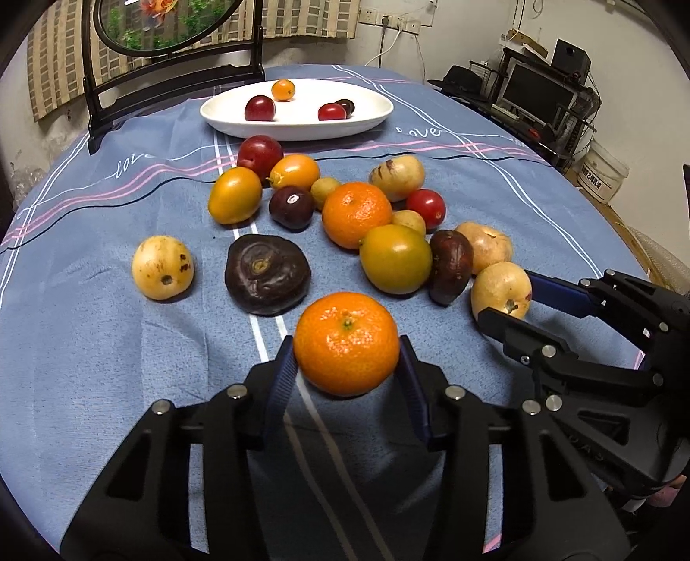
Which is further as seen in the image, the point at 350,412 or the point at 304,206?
the point at 304,206

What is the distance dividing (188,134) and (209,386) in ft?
1.010

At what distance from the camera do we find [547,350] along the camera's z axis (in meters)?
0.087

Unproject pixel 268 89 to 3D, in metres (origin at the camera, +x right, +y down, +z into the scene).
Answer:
(-0.125, -0.303, 0.346)

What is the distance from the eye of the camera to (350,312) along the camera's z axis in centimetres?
10.2

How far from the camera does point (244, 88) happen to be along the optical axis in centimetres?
32.6

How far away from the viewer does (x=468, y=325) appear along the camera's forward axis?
14.4 cm

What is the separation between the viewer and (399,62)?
100.5 centimetres

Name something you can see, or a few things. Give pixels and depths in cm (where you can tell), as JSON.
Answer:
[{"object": "spotted yellow fruit", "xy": [163, 266], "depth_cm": 11.8}, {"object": "wrinkled dark purple fruit", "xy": [267, 273], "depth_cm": 12.9}, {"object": "white oval plate", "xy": [375, 113]}, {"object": "red tomato", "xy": [426, 207], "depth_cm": 17.9}, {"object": "green-orange fruit", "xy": [396, 259], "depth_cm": 13.4}, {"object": "red plum", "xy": [259, 108], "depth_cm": 24.9}]

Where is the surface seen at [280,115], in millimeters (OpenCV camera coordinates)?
(-87, -214, 305)

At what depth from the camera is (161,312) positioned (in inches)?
4.83

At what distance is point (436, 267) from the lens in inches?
5.43

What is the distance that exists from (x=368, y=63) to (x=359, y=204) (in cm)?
125.6

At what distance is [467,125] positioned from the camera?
372 millimetres

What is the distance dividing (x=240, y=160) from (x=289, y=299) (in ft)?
0.441

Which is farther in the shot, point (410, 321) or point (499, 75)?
point (499, 75)

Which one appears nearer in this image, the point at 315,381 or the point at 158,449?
the point at 158,449

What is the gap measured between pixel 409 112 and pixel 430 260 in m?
0.341
